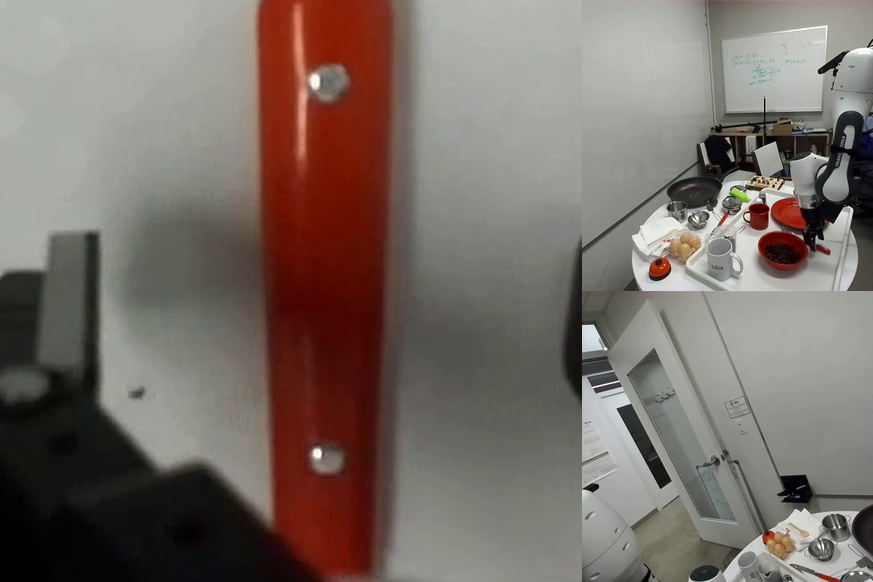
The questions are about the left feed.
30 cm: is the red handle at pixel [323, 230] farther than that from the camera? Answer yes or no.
No

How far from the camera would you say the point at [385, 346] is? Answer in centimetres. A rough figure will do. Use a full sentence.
The point at [385, 346] appears at a camera distance of 19 cm.

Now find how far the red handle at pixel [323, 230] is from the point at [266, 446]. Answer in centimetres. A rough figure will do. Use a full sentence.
Between the point at [266, 446] and the red handle at pixel [323, 230], the distance is 4 cm.

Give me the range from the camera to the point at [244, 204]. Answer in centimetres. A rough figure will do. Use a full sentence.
Measured from the camera, the point at [244, 204] is 18 cm away.

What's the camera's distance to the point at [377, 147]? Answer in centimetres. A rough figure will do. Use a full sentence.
The point at [377, 147] lies at roughly 17 cm from the camera.

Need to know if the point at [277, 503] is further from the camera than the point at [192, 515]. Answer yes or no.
Yes

